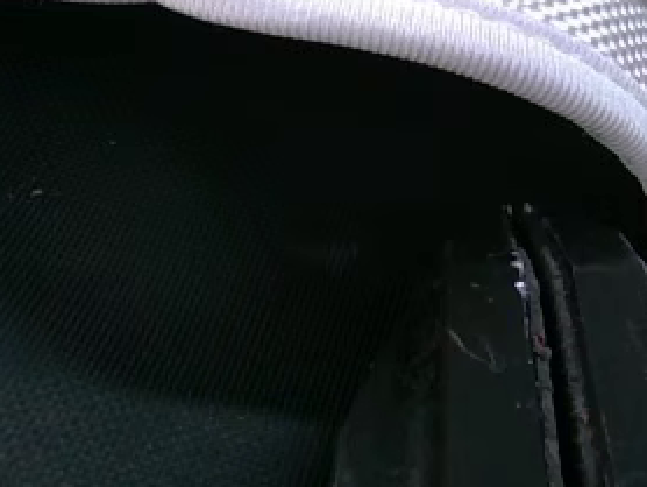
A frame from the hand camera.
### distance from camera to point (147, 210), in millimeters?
approx. 104 mm

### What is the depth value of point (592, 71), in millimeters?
approx. 79 mm

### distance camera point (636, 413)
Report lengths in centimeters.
approx. 6.0 cm

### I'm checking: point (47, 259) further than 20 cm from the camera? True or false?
false

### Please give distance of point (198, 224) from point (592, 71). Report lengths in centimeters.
approx. 4.7 cm

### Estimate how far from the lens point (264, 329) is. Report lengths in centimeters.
approx. 9.8 cm

